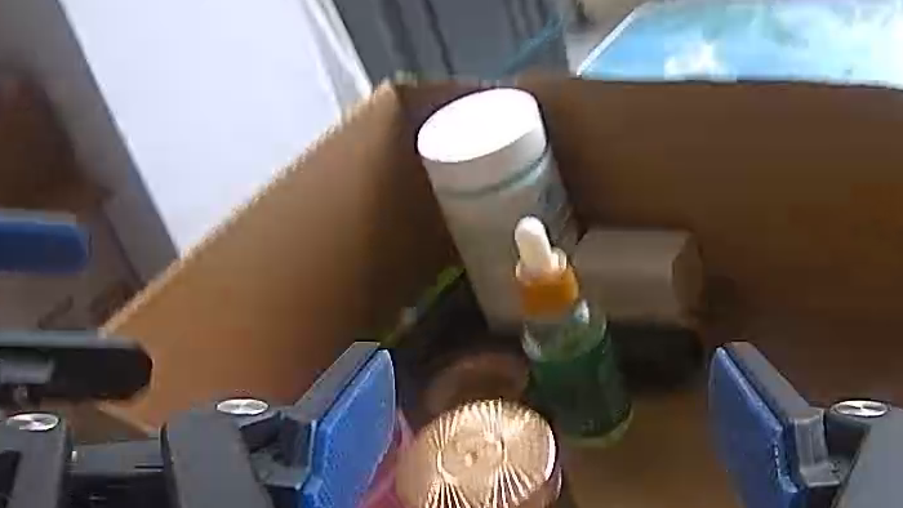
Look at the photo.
Compared with the white lid near column 485, row 136, is the box near column 901, row 246 further right or left in the photo? -> Right
Express, in the camera's frame, the shift needed to bring the small dropper bottle near column 578, row 386 to the location of the box near column 901, row 246: left/right, up/down, forward/back. -> Right: 13.3 cm, then up: 5.1 cm, then forward: 1.5 cm
I need the round ribbed gold lid near column 479, row 473 at the box near column 901, row 246. Do I move it left or right in the picture? -> Right
So the gripper opens to 3.9 cm. Is the white lid near column 485, row 136 too wide for it? Yes or no? -> Yes
Estimate the width of the small dropper bottle: is it below 2 cm? Yes or no? -> No
If the robot picked up the box near column 901, row 246 and carried it over to the round ribbed gold lid near column 479, row 473, would it move up or down in the image? -> Down
Say whether the white lid near column 485, row 136 appears up or down from the box near column 901, row 246 in the image. -> Up
